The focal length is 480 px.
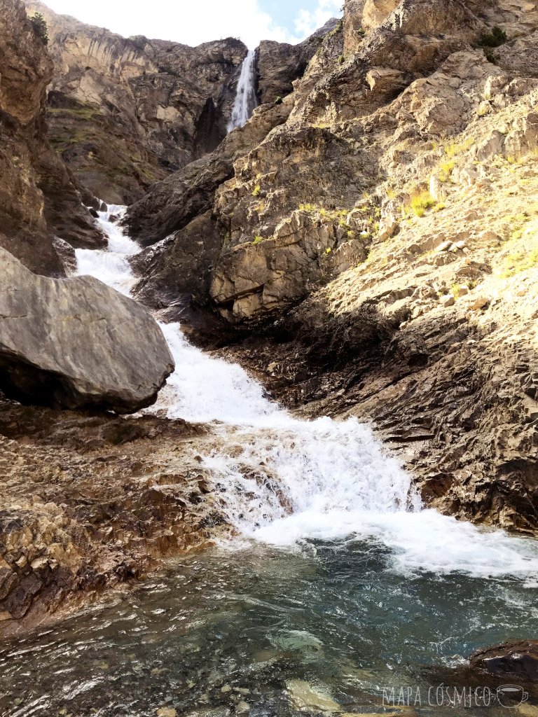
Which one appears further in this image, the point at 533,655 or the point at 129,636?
the point at 129,636

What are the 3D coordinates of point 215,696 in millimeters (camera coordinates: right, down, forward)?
(-448, 2823, 4035)

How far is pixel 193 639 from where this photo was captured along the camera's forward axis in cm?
495

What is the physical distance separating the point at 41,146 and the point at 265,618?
27049 millimetres

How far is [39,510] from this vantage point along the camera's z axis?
23.4ft

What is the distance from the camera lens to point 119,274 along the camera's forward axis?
2539 centimetres

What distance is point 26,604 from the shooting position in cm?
568

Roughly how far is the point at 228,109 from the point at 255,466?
4786cm

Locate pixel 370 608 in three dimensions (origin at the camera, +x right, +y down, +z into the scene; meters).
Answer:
(1.23, 3.04, 5.89)

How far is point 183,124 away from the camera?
50.8 metres

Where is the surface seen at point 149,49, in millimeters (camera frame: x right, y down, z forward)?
(-13387, -34664, 54156)

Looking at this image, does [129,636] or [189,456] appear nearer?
[129,636]

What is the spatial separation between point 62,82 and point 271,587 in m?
54.5

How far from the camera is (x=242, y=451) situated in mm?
11070

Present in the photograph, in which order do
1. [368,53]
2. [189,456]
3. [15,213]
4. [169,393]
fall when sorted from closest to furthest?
[189,456]
[169,393]
[15,213]
[368,53]

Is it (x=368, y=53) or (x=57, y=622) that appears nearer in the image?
(x=57, y=622)

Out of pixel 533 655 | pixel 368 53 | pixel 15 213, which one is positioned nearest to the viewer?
pixel 533 655

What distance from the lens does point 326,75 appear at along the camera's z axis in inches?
1091

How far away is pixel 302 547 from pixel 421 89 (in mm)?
22930

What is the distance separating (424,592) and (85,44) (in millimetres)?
60664

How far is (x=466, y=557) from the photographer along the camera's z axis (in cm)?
746

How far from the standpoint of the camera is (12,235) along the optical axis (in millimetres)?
19328

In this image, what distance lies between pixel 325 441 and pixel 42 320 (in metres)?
7.19
